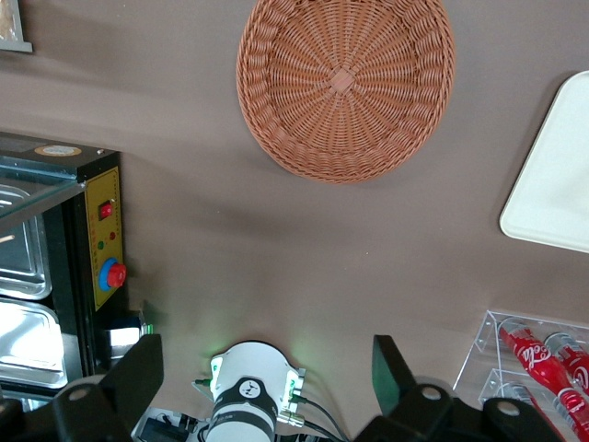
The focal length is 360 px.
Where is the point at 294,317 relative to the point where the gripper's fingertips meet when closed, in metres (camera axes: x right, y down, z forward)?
(0.006, 0.130, 0.548)

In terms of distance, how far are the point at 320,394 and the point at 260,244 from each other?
0.388 meters

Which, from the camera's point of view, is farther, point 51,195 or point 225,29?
point 225,29

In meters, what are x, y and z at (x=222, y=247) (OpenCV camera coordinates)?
(-0.138, 0.039, 0.660)

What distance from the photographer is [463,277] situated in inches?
25.63

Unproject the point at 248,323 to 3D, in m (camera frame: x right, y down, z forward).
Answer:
(-0.098, 0.199, 0.726)

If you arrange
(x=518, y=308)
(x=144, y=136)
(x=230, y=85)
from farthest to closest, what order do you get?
(x=518, y=308), (x=144, y=136), (x=230, y=85)

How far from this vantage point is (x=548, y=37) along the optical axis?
19.37 inches

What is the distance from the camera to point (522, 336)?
64.1 centimetres

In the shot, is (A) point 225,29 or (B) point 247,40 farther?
(A) point 225,29

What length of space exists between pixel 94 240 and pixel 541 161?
71.3 centimetres

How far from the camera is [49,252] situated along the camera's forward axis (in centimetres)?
52.7

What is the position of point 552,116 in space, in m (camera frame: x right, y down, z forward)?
(0.380, -0.163, 0.528)

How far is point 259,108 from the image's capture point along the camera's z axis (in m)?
0.523

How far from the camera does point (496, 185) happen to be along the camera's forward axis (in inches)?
22.78

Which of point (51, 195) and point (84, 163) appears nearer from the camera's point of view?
point (51, 195)

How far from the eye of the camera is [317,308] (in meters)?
0.700

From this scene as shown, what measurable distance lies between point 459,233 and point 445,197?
2.89 inches

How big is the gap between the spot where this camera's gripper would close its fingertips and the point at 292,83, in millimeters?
451

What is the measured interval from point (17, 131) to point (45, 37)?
0.543 ft

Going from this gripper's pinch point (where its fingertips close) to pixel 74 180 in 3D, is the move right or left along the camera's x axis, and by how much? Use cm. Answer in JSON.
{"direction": "left", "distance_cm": 29.5}

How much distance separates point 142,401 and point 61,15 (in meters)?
0.613

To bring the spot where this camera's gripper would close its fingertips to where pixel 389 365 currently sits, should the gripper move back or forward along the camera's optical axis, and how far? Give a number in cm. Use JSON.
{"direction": "back", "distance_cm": 4.3}

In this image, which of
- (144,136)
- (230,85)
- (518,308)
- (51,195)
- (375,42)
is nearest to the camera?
(51,195)

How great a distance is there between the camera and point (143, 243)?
666 mm

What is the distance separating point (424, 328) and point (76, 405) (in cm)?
69.5

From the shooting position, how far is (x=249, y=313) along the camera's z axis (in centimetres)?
71.6
